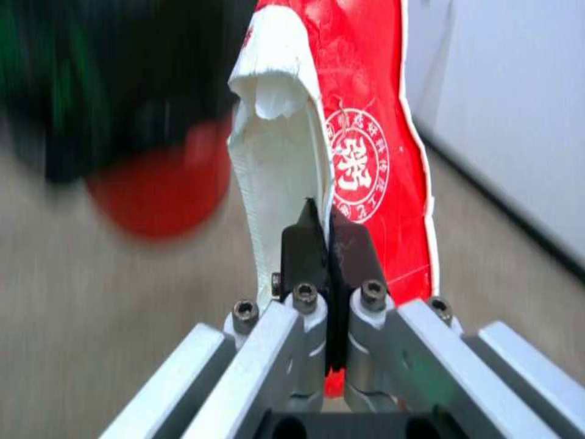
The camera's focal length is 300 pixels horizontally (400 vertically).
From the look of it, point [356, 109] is 15.8 cm from the camera.
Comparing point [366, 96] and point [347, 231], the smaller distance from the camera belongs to point [347, 231].
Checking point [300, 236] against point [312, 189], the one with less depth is point [300, 236].
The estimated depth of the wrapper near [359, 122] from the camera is 15.9 cm.
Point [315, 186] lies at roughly 13.7 cm from the camera.
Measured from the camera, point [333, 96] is 15.5 cm away.
